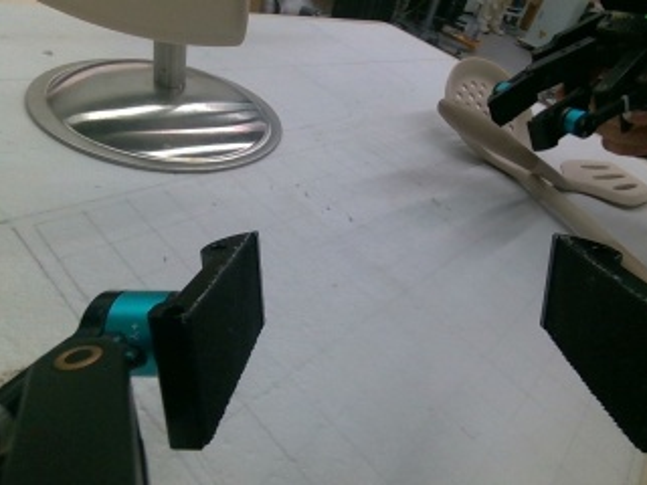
(1) Distance from camera: which is greater, the point at 377,431 or the point at 581,182?
Solution: The point at 581,182.
(2) Which one is less deep in the scene, the point at 506,188 or the point at 59,102?
Solution: The point at 59,102.
(3) Seen from the camera, which is farther off, the point at 550,207 or the point at 235,53?
Solution: The point at 235,53.
(4) How far off is the point at 77,67 from whoever took this picture?
Solution: Around 30 cm.
